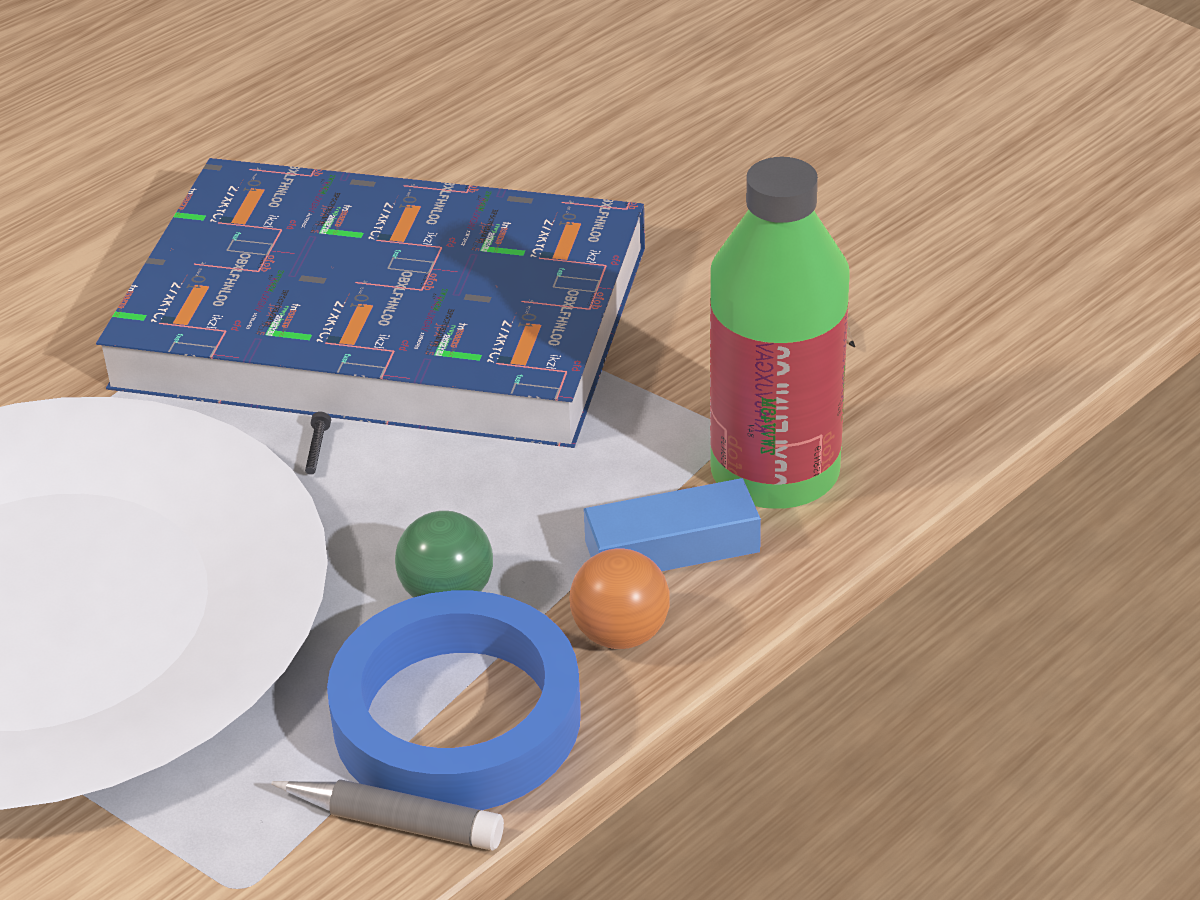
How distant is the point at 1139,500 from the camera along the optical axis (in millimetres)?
2434

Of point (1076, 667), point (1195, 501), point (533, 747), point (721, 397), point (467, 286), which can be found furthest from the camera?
point (1195, 501)

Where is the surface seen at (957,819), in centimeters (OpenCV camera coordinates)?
(32.1, 33.2, 212.5)

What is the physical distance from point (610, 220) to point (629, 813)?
1037mm

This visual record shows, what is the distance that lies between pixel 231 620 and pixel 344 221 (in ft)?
0.88

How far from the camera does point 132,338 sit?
114.4 cm

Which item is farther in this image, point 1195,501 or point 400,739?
point 1195,501

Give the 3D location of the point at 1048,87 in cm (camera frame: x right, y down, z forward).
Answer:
(25.4, -20.5, 134.0)

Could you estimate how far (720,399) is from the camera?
41.66 inches

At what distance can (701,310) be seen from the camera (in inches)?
47.03

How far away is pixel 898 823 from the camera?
212.3cm

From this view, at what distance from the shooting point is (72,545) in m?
1.07

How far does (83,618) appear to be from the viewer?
1036 mm

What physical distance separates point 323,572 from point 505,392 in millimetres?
132

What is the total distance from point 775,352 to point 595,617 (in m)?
0.14

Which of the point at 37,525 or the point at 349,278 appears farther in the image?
the point at 349,278

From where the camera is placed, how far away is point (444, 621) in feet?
3.30
